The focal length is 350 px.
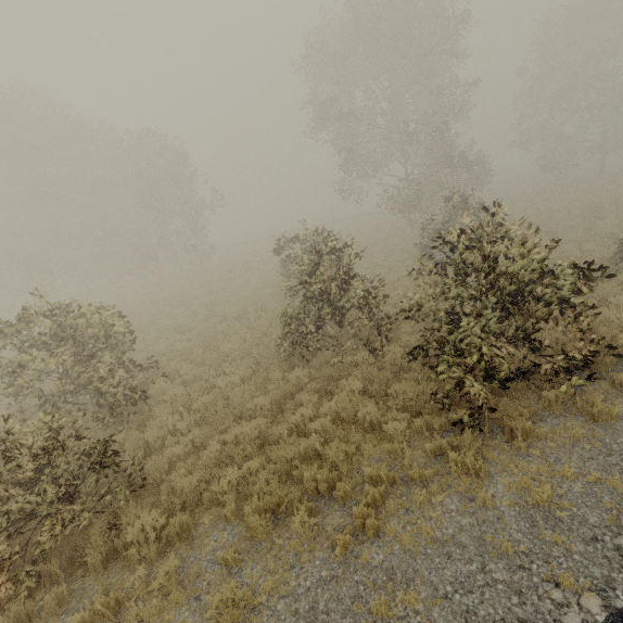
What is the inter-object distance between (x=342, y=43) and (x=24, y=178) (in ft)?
78.0

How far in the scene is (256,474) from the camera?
21.6ft

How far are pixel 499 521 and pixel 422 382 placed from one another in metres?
2.93

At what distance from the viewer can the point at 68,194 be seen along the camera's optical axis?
91.6 ft

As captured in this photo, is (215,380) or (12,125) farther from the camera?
(12,125)

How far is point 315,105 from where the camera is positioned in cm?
2713

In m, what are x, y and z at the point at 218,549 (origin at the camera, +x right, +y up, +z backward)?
(-1.38, -3.56, -5.30)

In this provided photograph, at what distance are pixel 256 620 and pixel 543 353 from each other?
298 inches

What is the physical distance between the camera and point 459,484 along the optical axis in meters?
5.31

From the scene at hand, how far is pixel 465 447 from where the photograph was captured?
228 inches

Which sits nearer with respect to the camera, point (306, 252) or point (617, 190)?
point (306, 252)

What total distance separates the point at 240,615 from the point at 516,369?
6.33 metres

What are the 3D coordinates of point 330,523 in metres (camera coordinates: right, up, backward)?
(0.29, -3.17, -5.23)

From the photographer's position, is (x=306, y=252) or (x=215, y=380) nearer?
(x=215, y=380)

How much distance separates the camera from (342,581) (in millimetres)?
4435

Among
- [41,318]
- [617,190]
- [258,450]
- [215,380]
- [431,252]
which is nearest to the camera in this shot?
[258,450]

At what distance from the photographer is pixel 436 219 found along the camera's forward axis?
1681 cm

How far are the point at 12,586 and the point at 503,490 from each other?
721 centimetres

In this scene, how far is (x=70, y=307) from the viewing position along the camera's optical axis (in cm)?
913

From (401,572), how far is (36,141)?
111 ft

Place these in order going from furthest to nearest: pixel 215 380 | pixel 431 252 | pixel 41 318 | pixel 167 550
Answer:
pixel 431 252, pixel 215 380, pixel 41 318, pixel 167 550

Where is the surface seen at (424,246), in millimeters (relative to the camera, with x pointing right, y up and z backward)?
(5822, 3314, -17494)

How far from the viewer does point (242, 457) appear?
6798 mm
